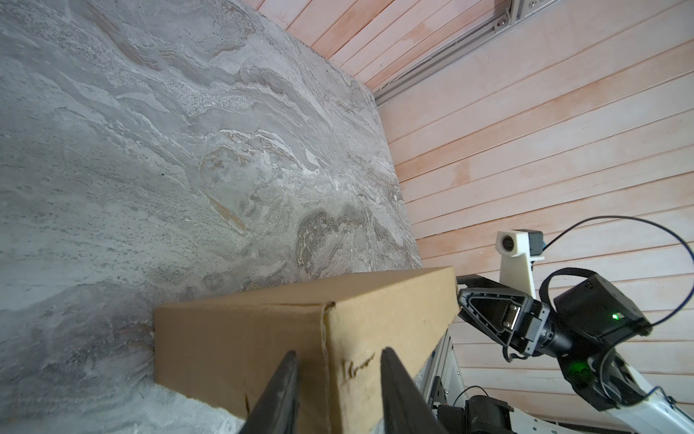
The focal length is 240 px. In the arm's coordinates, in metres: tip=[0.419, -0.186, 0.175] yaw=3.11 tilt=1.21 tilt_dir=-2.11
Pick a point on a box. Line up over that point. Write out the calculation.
Box: pixel (232, 338)
Spot straight below the gripper: (337, 364)
Error right in the image ≈ -0.013 m
Error up in the image ≈ 0.011 m
Image right, in the arm's axes = (cos(yaw), sin(yaw)) = (cos(3.11), sin(3.11)) = (-1.000, 0.032)
Image up, in the arm's axes = (-sin(yaw), cos(yaw)) = (-0.032, -1.000)
Move = error right × image right + error up × image up = -0.013 × (-1.000, 0.032) + 0.011 × (-0.032, -1.000) = (0.013, -0.011) m
Goal = tip + move = (0.419, -0.186) + (0.013, -0.011) = (0.432, -0.197) m
Length of the move = √(0.013² + (-0.011)²) = 0.017 m
Lined up already (within 0.02 m)? 0.017 < 0.02, so yes
